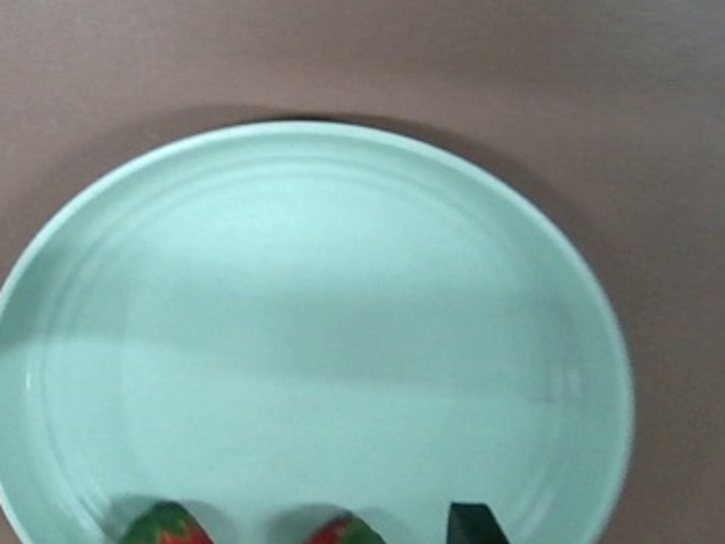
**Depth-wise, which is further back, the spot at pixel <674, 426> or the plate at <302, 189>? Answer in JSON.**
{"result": "spot at pixel <674, 426>"}

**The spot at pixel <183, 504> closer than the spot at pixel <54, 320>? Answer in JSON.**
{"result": false}

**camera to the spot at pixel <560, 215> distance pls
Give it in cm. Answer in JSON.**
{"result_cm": 25.1}

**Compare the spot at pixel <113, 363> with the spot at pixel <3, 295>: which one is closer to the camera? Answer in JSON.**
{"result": "spot at pixel <3, 295>"}

